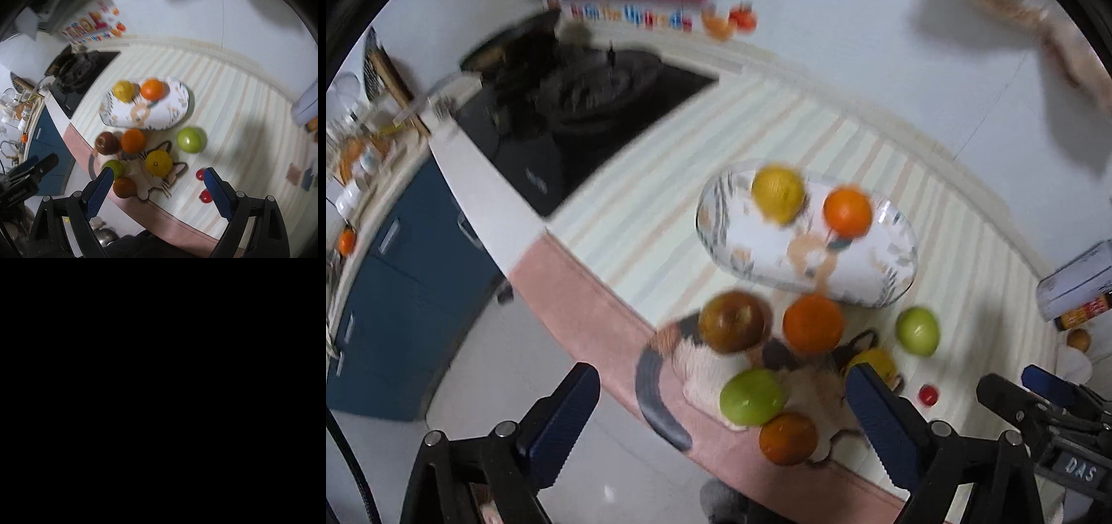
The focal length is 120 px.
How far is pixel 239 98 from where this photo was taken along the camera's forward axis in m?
0.276

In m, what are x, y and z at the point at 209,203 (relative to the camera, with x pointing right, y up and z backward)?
(0.118, -0.156, -0.234)

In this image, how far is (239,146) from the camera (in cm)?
24.8

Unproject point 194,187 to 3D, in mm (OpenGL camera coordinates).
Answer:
(83, -120, -255)

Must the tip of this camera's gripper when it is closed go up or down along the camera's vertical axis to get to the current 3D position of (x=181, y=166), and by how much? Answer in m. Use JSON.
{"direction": "down", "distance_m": 0.037}

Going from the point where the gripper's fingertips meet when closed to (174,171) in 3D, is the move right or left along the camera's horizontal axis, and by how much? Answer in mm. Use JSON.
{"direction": "right", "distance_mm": 38}

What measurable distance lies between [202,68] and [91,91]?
17.45 inches

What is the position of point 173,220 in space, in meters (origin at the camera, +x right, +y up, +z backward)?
(0.037, -0.207, -0.242)

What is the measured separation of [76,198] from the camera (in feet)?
0.205

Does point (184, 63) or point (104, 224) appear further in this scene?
point (104, 224)

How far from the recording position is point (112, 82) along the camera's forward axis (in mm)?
421

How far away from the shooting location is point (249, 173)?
22.4 centimetres

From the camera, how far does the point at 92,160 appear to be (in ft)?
1.149

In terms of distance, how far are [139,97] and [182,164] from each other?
0.744 feet

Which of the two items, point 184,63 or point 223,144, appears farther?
point 184,63

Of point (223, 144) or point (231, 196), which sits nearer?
point (231, 196)

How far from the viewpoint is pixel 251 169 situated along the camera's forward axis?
22.4 centimetres

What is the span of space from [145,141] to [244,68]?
0.388 metres

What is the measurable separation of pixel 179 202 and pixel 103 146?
9.06 inches

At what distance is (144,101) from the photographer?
13.52 inches

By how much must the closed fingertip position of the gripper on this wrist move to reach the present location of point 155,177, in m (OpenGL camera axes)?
(-0.006, -0.065, -0.156)

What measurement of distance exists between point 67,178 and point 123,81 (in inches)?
68.02

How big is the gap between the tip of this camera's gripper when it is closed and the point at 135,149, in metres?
0.158

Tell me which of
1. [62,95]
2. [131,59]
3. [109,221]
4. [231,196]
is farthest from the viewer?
[109,221]

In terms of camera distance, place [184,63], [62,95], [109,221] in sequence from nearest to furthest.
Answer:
[184,63]
[62,95]
[109,221]

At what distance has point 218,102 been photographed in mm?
291

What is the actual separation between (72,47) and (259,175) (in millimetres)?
1535
